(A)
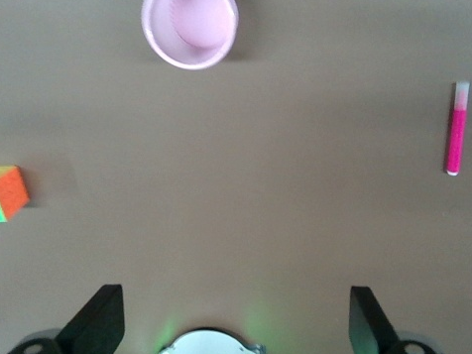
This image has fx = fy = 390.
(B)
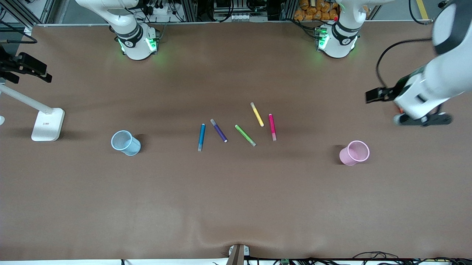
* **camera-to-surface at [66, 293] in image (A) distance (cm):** 69.0
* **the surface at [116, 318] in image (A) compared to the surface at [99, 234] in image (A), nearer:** surface at [116, 318] in image (A)
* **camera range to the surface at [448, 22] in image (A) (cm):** 43.8
